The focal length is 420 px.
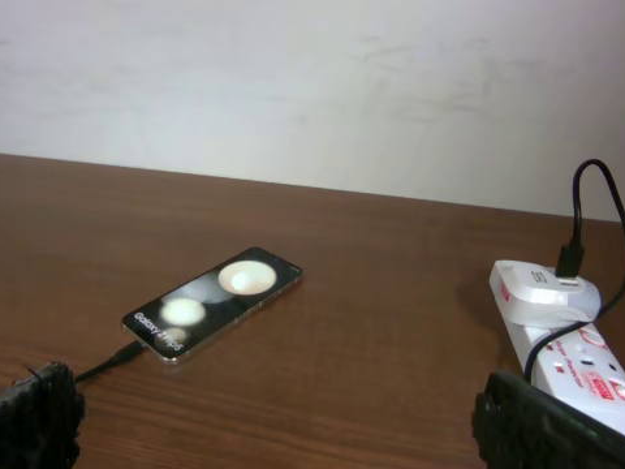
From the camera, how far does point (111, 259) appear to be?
1.394 ft

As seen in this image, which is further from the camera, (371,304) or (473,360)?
(371,304)

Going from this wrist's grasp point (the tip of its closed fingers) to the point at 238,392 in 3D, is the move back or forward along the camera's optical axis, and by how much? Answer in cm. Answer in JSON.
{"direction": "forward", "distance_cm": 20.3}

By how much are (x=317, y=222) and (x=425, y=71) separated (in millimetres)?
234

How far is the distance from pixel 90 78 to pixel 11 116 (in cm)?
16.1

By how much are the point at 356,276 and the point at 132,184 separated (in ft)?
1.181

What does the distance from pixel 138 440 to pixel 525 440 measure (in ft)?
0.815

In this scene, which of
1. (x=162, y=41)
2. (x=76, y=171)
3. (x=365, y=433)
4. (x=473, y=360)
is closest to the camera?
(x=365, y=433)

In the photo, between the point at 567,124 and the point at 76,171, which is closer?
the point at 567,124

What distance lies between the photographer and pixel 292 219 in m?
0.537

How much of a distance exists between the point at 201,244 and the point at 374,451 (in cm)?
28.5

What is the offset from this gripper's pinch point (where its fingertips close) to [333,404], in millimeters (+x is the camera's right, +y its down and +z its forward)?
(21, 84, 202)

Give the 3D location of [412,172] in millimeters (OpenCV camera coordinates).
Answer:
(138, -87, 605)

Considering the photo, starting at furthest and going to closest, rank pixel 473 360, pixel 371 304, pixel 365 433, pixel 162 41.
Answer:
pixel 162 41, pixel 371 304, pixel 473 360, pixel 365 433

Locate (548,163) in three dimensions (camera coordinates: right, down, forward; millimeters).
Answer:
(312, -94, 581)

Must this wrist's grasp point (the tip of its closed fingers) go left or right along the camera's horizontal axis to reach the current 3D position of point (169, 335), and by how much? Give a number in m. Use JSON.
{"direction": "left", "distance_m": 0.107}

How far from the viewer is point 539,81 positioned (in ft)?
1.758

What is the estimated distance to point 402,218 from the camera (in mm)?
566

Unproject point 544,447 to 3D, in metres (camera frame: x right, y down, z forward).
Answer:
(0.040, 0.037, 0.076)

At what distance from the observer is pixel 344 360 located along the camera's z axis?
1.100 feet

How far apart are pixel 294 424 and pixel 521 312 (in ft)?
0.653

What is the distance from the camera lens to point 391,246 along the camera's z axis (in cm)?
49.7

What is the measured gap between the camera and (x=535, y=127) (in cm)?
56.2

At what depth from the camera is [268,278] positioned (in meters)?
0.408

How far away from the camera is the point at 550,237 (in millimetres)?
550

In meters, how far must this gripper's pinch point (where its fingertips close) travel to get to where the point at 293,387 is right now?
0.226

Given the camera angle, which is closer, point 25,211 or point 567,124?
point 25,211
